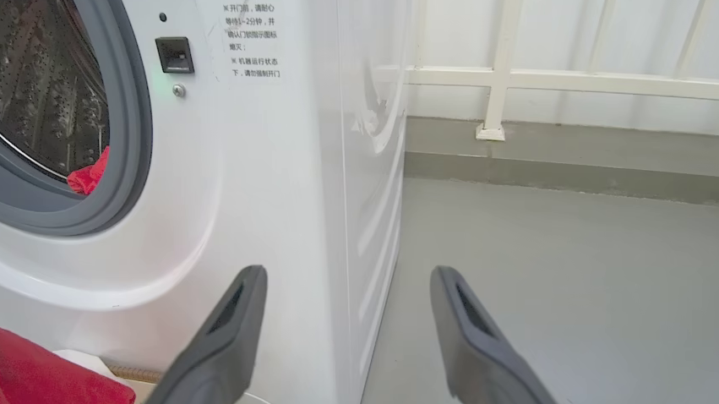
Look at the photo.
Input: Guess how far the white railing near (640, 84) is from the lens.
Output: About 90.2cm.
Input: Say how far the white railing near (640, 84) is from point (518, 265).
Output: About 51.1cm.
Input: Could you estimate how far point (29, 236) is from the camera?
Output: About 37.7cm.
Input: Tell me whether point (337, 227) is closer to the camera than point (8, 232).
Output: Yes.
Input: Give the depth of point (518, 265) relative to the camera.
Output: About 74.1cm.
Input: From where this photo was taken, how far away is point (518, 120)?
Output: About 110.6cm.
